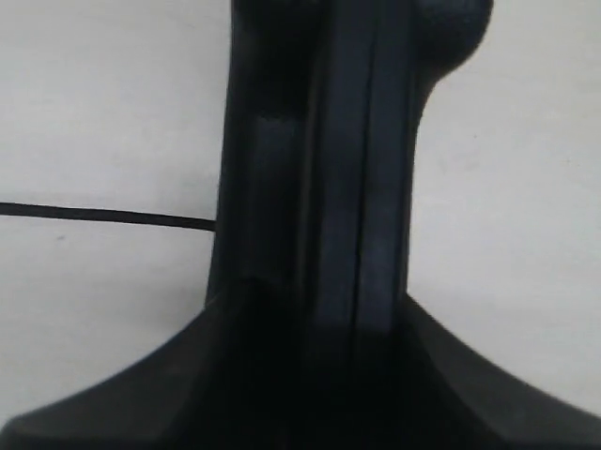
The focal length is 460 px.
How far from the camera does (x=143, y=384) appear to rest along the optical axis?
6.8cm

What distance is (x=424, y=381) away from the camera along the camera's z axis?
7.5 cm

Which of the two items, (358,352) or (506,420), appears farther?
(358,352)

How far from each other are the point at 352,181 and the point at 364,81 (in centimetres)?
2.3

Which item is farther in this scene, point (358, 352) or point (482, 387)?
point (358, 352)

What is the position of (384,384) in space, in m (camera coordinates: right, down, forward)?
(0.017, 0.036, 0.093)

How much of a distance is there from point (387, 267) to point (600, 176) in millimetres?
252

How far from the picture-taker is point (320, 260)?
3.74 inches

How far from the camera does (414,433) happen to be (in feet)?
0.26

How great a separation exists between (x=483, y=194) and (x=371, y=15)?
19.6 cm

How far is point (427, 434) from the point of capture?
2.85 inches

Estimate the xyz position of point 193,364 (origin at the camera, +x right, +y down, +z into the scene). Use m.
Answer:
(-0.017, 0.026, 0.076)

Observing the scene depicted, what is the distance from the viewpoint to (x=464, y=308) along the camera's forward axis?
0.27 metres

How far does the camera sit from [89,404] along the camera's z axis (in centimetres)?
6.2

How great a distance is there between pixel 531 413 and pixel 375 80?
7.0cm

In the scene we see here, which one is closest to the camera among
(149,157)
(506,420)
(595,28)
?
(506,420)

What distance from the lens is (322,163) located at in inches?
3.89
